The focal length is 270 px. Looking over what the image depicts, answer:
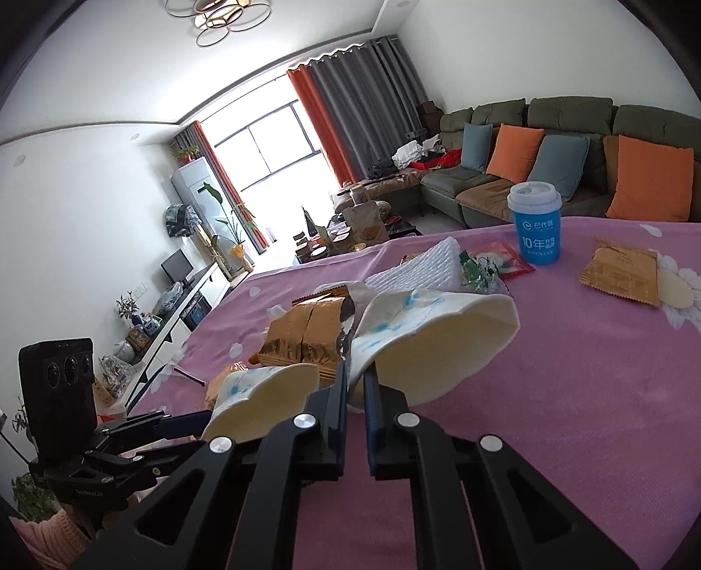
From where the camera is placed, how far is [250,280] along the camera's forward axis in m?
0.530

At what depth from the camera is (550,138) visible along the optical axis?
3.072ft

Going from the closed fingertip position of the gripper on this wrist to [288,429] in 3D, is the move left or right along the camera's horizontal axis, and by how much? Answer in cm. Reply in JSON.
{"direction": "left", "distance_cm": 2.1}

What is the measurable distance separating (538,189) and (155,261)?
120.90 inches

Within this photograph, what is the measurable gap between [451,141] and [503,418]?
280.2 centimetres

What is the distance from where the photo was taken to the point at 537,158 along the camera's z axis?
1.076 meters

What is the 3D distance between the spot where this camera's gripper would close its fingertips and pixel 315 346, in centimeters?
7.8

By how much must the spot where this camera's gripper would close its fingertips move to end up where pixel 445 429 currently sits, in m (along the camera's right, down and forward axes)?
(0.057, 0.043, 0.021)

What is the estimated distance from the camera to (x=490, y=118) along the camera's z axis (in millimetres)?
1534

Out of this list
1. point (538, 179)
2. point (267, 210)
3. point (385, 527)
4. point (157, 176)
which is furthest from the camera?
point (267, 210)

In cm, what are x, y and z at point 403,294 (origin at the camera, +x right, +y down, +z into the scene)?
(2.8, -0.5, 14.6)

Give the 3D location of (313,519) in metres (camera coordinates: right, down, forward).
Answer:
(-0.025, 0.136, 0.128)

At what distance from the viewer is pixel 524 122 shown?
1.256 meters

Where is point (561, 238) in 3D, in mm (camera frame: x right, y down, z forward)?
(245, -77, 241)

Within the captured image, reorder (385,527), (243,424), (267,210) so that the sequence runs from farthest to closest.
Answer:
(267,210) → (243,424) → (385,527)

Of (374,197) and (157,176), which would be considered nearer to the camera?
(374,197)

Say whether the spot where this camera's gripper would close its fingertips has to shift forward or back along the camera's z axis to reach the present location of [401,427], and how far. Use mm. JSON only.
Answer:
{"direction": "back", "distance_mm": 55}

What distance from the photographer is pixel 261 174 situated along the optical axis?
3.562m

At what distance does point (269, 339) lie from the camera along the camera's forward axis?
0.223 meters

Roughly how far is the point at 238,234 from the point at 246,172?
1082 millimetres

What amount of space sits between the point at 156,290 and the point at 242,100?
288.4 centimetres

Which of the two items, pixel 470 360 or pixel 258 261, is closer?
pixel 470 360

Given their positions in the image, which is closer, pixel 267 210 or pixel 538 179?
pixel 538 179

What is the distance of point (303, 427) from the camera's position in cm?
7.7

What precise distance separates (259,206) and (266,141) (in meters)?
1.033

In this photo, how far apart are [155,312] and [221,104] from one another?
2.916m

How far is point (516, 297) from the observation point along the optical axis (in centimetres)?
21.1
